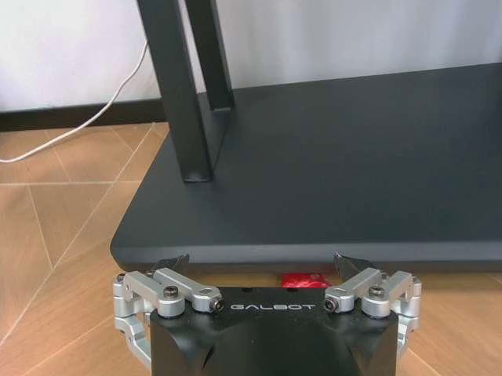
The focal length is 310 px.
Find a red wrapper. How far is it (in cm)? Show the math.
Pixel: (305, 279)
Edge pixels: (281, 281), (327, 281)
Span in the image = 327 − 281 = 46 px
Real span ≈ 5.3 cm
Depth = focal length × real span ÷ span in the image = 310 × 5.3 ÷ 46 = 35.7 cm
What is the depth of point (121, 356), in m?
0.346
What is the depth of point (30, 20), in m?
0.650
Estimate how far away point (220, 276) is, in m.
0.397
